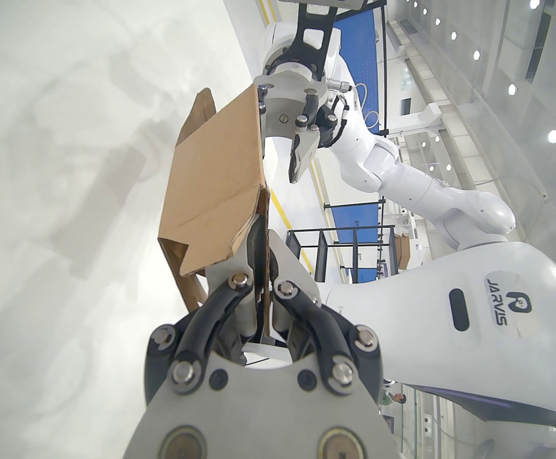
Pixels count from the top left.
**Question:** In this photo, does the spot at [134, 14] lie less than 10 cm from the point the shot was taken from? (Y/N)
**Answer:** N

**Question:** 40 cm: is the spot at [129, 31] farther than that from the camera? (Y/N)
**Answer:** N

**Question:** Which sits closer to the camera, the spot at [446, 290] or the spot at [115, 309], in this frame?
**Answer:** the spot at [115, 309]

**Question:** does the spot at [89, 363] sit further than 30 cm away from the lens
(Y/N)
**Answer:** N

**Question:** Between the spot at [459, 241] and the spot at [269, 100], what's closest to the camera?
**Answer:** The spot at [269, 100] is the nearer one.

